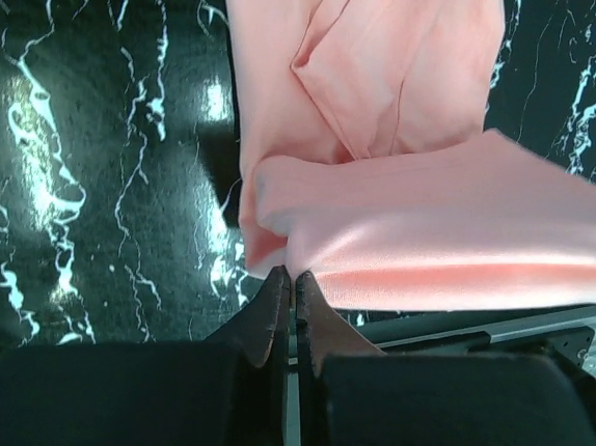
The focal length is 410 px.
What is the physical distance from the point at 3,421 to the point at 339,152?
0.284 metres

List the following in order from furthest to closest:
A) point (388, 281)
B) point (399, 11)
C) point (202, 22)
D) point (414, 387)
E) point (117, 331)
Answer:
point (117, 331) → point (399, 11) → point (202, 22) → point (388, 281) → point (414, 387)

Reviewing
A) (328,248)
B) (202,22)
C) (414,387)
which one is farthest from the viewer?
(202,22)

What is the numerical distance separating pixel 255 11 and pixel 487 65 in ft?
0.628

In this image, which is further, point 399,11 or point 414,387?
point 399,11

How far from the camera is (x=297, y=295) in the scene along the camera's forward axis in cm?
11.6

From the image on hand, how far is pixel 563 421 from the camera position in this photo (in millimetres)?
30

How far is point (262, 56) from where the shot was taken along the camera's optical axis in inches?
10.29

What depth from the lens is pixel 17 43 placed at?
0.230m

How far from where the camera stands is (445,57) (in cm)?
30.6

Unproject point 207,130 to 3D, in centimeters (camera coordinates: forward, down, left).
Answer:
(28.0, -6.4, 6.3)

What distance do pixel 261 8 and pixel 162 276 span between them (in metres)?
0.200

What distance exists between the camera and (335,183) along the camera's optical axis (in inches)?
9.91

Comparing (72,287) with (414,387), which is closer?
(414,387)

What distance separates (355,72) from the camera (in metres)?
0.282

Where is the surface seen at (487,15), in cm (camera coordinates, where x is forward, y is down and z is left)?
(30.3, -15.7, -14.3)

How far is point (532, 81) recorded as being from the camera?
35.5 centimetres

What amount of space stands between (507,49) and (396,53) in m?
0.117

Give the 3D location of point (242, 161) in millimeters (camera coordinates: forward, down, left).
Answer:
(285, -43, 39)

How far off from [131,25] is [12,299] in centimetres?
20.0

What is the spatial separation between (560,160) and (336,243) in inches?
14.10

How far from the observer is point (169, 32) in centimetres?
25.2

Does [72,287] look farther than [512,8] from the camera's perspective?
No
